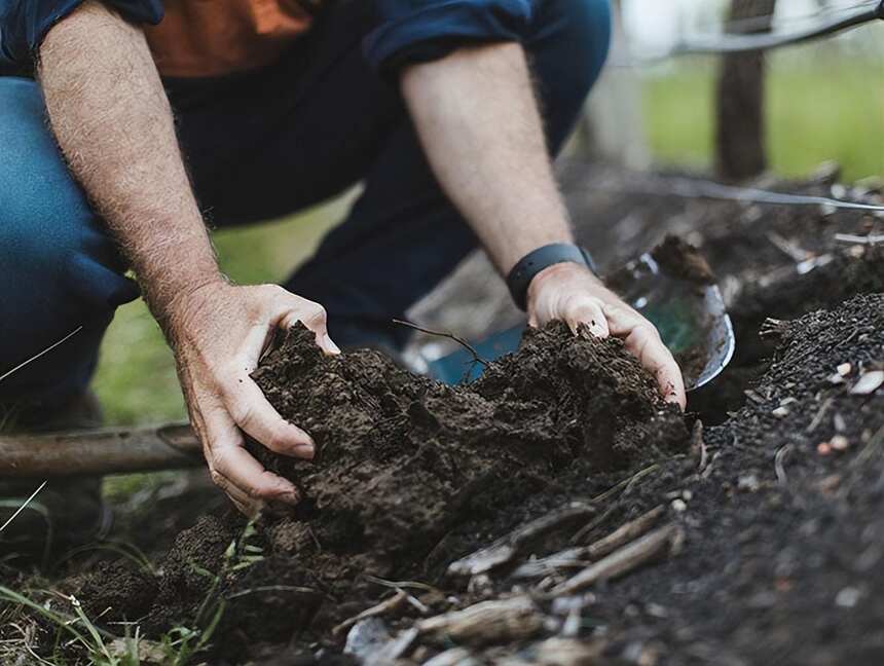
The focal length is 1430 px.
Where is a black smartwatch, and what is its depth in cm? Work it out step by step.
Location: (542, 263)
Opposite edges: (507, 286), (582, 248)
Span in the image = sqrt((582 - 507)**2 + (286 - 248)**2) = 84 px
Physical span ~ 6.7 cm
Depth = focal length * physical span / span in the image = 1430 * 6.7 / 84 = 114.1 cm
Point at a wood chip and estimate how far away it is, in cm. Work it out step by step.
Location: (517, 542)
Opposite edges: (448, 575), (590, 506)
Span in the image = sqrt((590 - 448)**2 + (575 - 506)**2) = 158 px
Physical span ~ 9.4 cm
Depth = focal length * physical span / span in the image = 1430 * 9.4 / 158 = 85.1 cm
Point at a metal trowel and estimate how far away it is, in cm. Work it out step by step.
Location: (655, 302)
Opposite edges: (420, 355), (726, 311)
Span in the image = sqrt((726 - 420)**2 + (355 - 311)**2) = 309 px
Physical span ~ 26.3 cm
Depth = focal length * physical span / span in the image = 1430 * 26.3 / 309 = 121.7 cm
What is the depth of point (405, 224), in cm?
146.5
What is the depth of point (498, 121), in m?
1.189
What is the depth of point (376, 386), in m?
0.965
